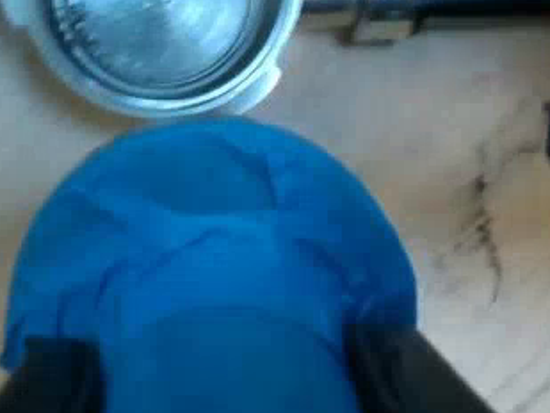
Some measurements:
what is distance of the blue tamper at (207, 242) to the camera
(in cm) Number only.
11.8
Please give distance of the blue tamper at (207, 242) from the spot at (152, 214). (in cm) Number only.
0.8
Which is farther from the spot the photo was taken from, the spot at (43, 184) or the spot at (130, 328)?
spot at (43, 184)
Please compare the spot at (310, 289) and the spot at (169, 38) and say which is nearer to the camera.
spot at (310, 289)
What distance is there between the spot at (202, 203) and the spot at (130, 328) (cm)? Number only.
2.2
What's the range from the camera to the spot at (152, 214) (cm)? Number only.
12.1
The spot at (161, 32) further away than the spot at (202, 203)? (Y/N)
Y
